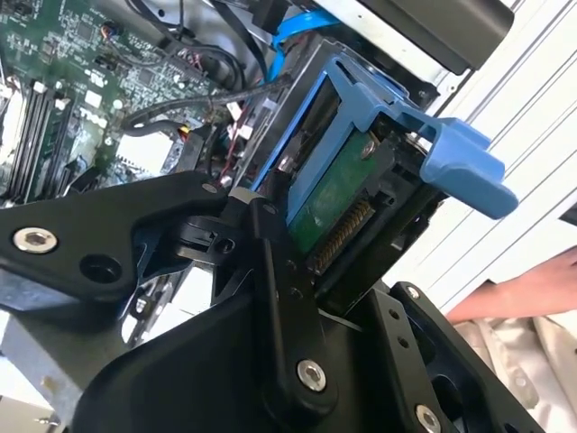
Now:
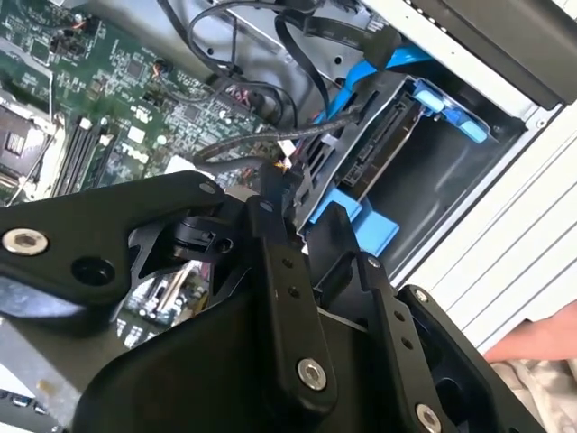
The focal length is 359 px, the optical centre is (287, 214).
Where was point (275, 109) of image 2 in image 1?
[229, 74]
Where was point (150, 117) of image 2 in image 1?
[105, 81]
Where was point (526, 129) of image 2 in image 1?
[438, 94]
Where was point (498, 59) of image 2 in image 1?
[405, 24]
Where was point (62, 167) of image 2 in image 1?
[23, 131]
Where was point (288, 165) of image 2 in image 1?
[237, 130]
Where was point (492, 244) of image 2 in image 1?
[450, 208]
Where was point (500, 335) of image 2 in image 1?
[459, 295]
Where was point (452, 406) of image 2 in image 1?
on the gripper
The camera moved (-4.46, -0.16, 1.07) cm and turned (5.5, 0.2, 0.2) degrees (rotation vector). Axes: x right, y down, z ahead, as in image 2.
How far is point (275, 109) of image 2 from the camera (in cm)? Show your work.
In image 1: (229, 74)
Lens distortion: small
Corrected for the turn = (229, 74) rotated by (-5.5, -0.2, -0.2) degrees = (229, 113)
Shift in x = 229 − 275 = -46 px
Pixels from centre = 229 − 287 = -58 px
Depth = (focal length × move right − pixels from centre × move ahead) ÷ shift = (359 × (-4.46) − (-58) × 1.07) ÷ (-46) = (-1601.14 − (-62.06)) ÷ (-46) = -1539.08 ÷ (-46) = 33.5 cm
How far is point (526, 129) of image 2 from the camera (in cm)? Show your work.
In image 1: (438, 94)
Lens distortion: small
Corrected for the turn = (438, 94) rotated by (-5.5, -0.2, -0.2) degrees = (432, 131)
Shift in x = 432 − 526 = -94 px
Pixels from centre = 432 − 287 = 145 px
Depth = (focal length × move right − pixels from centre × move ahead) ÷ shift = (359 × (-4.46) − 145 × 1.07) ÷ (-94) = (-1601.14 − 155.15) ÷ (-94) = -1756.29 ÷ (-94) = 18.7 cm
